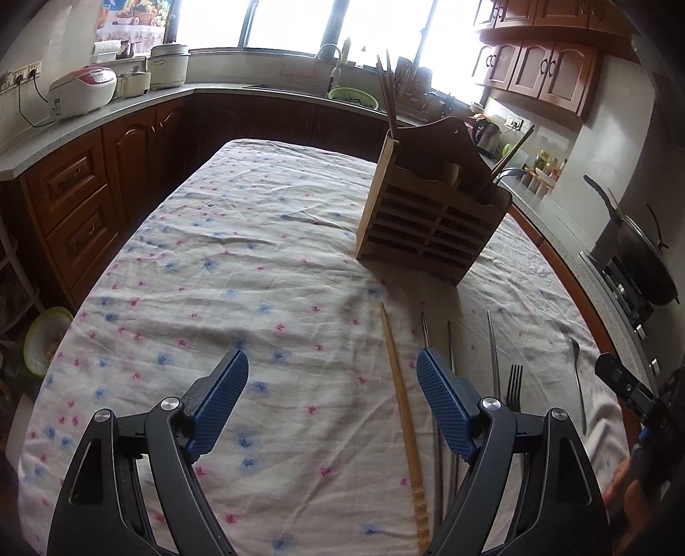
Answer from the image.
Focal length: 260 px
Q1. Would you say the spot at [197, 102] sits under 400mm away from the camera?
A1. no

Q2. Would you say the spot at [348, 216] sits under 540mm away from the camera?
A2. yes

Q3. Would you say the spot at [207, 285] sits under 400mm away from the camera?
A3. yes

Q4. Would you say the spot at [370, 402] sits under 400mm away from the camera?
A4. yes

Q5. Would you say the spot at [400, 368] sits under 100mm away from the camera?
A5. no

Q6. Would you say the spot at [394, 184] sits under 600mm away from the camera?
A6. yes

